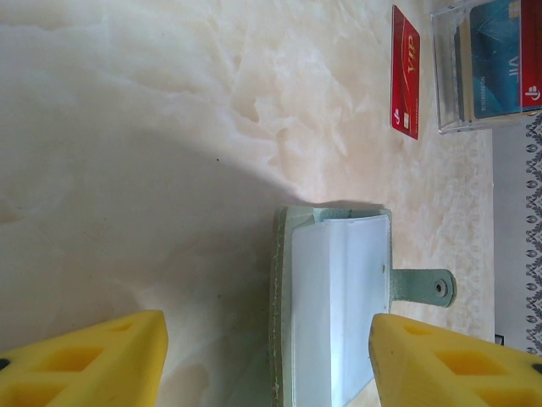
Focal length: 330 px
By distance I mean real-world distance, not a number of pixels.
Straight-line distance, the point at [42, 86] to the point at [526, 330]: 75.9 centimetres.
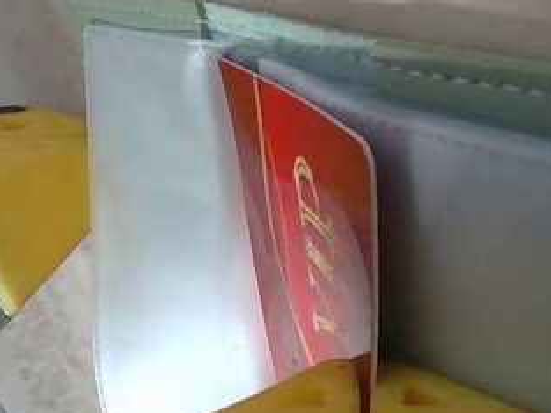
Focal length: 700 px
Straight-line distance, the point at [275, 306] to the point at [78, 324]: 19.5 centimetres.
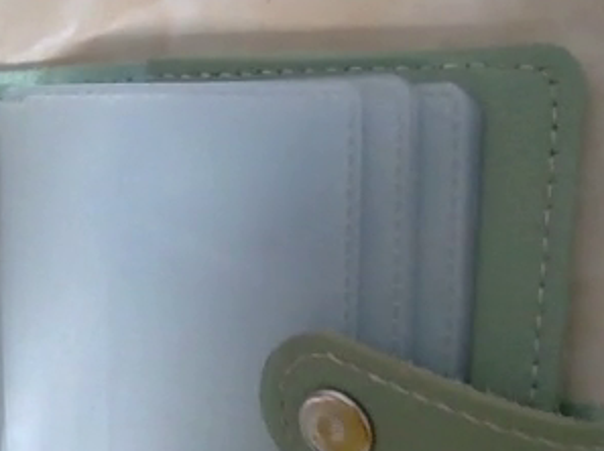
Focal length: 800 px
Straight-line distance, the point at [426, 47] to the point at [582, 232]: 3.0 centimetres.
